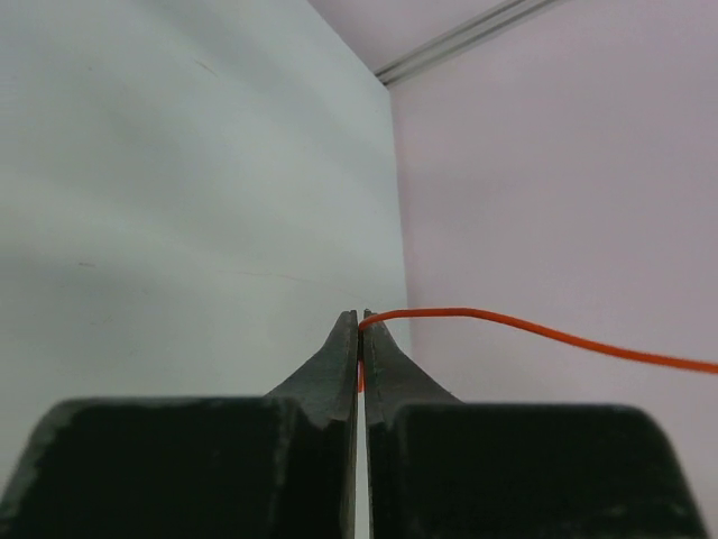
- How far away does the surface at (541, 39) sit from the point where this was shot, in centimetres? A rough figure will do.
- 68 cm
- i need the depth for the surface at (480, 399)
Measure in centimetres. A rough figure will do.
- 59 cm
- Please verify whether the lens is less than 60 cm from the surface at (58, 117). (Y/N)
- Y
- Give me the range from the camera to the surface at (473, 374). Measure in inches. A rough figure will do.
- 24 in
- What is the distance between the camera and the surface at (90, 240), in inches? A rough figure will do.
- 12 in
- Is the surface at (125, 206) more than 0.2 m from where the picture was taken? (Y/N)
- Y
